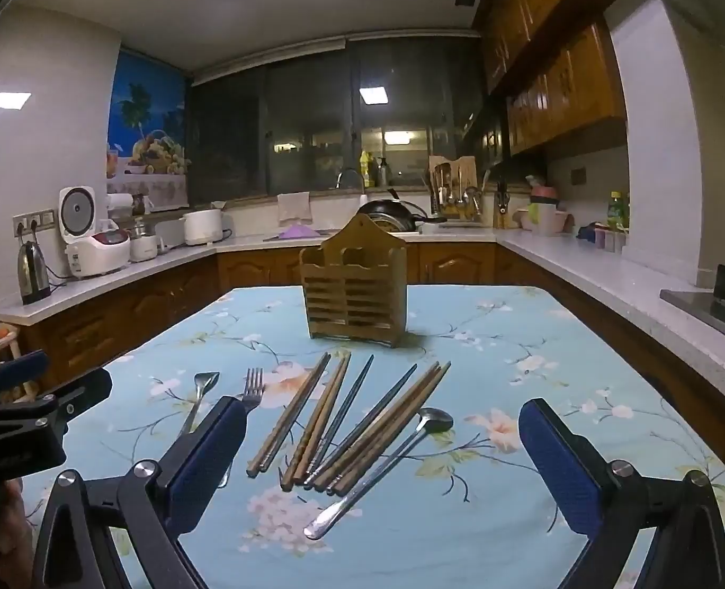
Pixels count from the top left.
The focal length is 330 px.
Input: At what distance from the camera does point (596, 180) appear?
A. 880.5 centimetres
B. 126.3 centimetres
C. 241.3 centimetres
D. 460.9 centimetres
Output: B. 126.3 centimetres
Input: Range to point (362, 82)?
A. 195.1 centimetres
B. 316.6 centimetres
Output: A. 195.1 centimetres
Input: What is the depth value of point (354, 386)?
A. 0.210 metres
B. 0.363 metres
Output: B. 0.363 metres
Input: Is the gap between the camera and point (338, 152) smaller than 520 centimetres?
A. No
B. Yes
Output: B. Yes
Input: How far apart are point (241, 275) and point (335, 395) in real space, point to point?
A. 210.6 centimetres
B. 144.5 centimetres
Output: B. 144.5 centimetres
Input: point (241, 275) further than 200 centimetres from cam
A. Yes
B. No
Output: B. No
